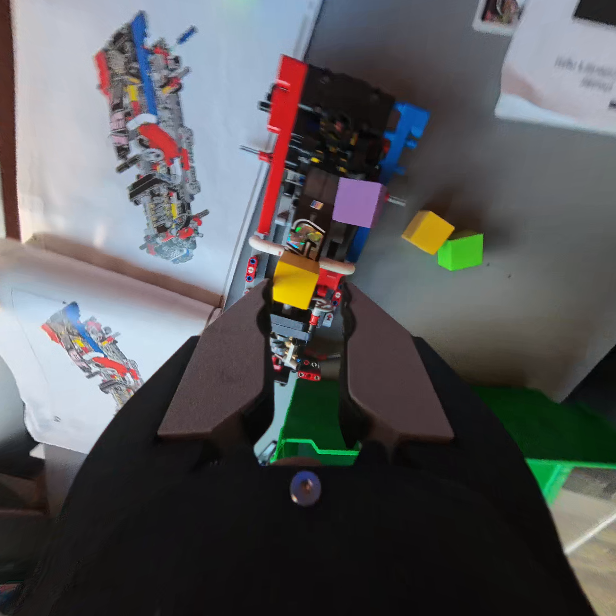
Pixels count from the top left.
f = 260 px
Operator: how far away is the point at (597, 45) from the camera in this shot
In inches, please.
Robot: Along the camera's viewing axis, the point at (597, 45) is 7.0 inches out.
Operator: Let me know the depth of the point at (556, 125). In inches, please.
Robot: The z-distance from the camera to the point at (556, 125) is 7.7 inches.
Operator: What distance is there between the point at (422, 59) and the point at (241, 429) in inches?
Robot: Measured point to point, the point at (422, 59) and the point at (241, 429) are 10.2 inches apart.
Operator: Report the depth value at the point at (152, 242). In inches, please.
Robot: Relative to the camera, the point at (152, 242) sits at a depth of 9.2 inches.
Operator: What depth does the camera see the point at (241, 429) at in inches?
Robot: Along the camera's viewing axis, the point at (241, 429) is 2.7 inches out.
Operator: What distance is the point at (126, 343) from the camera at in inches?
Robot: The point at (126, 343) is at a depth of 9.4 inches.
